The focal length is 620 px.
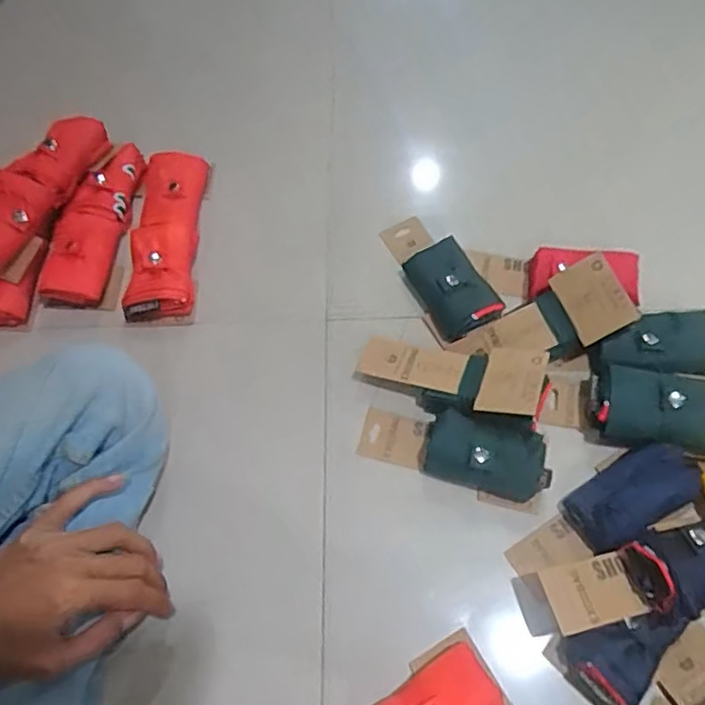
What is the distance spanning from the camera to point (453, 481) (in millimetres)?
511

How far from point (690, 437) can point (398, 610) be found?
0.272 meters

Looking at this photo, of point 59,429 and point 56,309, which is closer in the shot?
point 59,429

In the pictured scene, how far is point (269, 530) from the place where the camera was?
1.703ft

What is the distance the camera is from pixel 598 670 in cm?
42.5

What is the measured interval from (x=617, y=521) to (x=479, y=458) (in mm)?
112

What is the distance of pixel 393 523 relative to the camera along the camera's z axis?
0.513m

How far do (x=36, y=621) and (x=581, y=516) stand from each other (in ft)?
1.293

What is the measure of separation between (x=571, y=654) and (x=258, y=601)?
0.779 feet

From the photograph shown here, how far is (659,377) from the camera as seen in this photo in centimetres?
51.2

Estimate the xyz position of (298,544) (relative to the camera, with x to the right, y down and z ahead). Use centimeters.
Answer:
(-4.5, 15.9, 51.2)

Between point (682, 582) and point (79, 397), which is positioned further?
point (79, 397)

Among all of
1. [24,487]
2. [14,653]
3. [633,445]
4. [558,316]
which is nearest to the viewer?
[14,653]

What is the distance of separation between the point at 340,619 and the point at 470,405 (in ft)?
0.655

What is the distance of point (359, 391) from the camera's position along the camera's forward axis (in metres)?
0.569

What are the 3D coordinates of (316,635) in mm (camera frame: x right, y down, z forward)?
(-28, 218, 476)

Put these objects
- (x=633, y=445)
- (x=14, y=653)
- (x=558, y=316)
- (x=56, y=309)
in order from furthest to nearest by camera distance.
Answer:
(x=56, y=309), (x=558, y=316), (x=633, y=445), (x=14, y=653)

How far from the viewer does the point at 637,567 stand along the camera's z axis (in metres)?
0.453

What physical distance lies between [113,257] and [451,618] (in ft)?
1.539

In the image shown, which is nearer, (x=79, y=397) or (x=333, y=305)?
(x=79, y=397)

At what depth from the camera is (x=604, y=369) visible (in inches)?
21.59

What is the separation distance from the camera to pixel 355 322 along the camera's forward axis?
594mm

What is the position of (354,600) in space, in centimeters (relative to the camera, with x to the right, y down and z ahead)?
(0.2, 19.6, 48.9)
